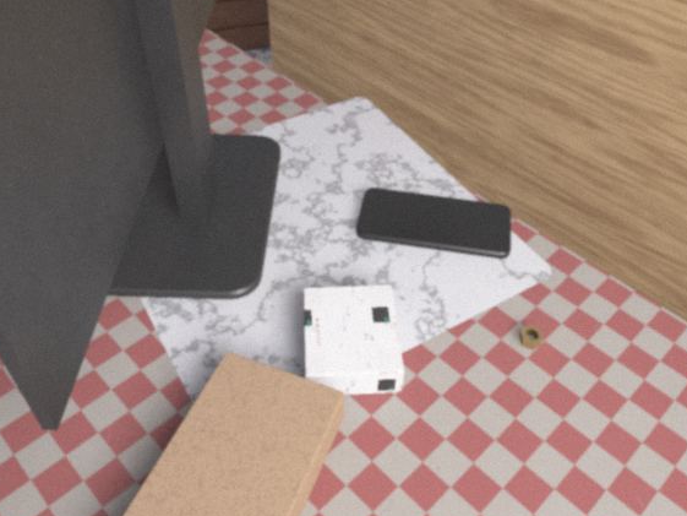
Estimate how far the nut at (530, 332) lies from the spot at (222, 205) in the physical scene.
Estimated: 0.300 metres.
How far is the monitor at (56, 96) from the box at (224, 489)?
Approximately 0.249 metres.
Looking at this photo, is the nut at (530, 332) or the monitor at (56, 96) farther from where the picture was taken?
The nut is the farther one.
